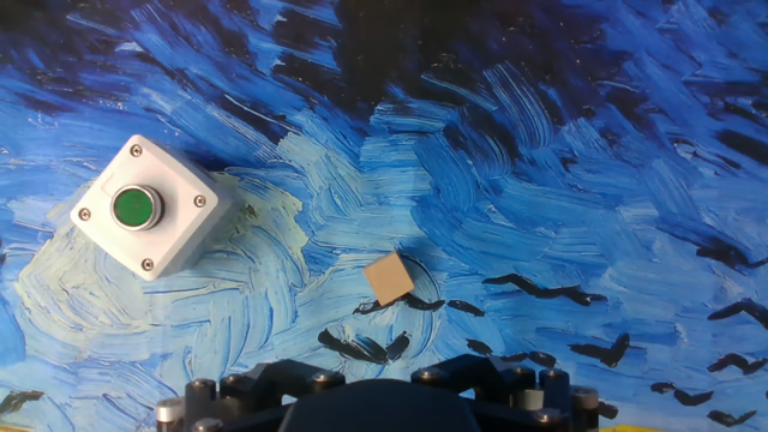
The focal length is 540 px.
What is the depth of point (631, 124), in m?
0.424
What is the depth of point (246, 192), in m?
0.419
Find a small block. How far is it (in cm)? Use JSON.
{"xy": [388, 276], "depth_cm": 39.3}
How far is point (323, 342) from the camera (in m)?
0.419
